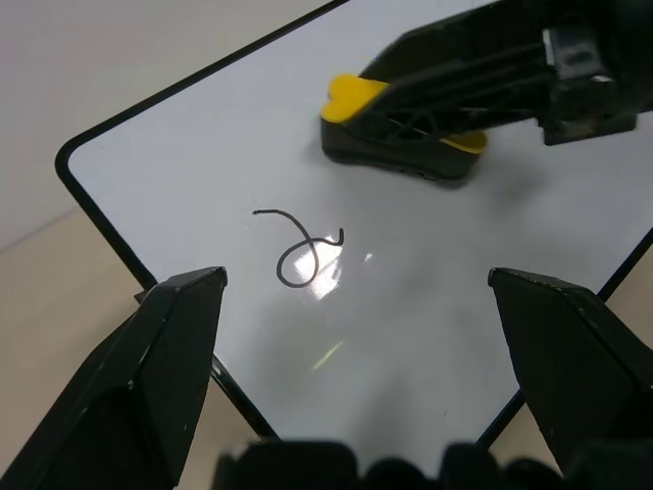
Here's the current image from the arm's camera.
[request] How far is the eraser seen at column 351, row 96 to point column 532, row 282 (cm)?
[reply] 11.2 centimeters or so.
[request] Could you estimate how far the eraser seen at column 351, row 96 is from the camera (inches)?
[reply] Looks like 6.6 inches.
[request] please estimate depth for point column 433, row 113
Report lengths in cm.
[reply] 13.5 centimeters.
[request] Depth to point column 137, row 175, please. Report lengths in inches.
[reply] Approximately 6.8 inches.
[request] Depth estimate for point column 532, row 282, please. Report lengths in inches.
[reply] About 3.4 inches.
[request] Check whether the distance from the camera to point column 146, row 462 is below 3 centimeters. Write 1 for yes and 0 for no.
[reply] 0
